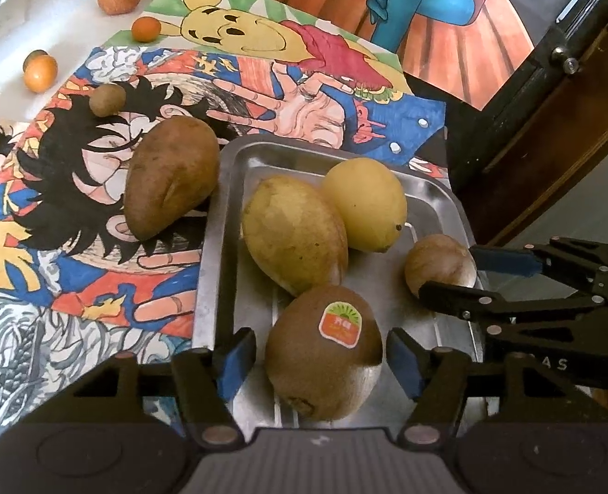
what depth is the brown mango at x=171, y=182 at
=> 0.165 m
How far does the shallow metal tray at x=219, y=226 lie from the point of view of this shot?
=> 0.192 m
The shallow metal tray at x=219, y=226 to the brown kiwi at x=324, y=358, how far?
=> 0.098 m
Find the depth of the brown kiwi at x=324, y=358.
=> 0.134 m
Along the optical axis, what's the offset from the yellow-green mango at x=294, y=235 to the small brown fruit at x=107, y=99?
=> 0.042 m
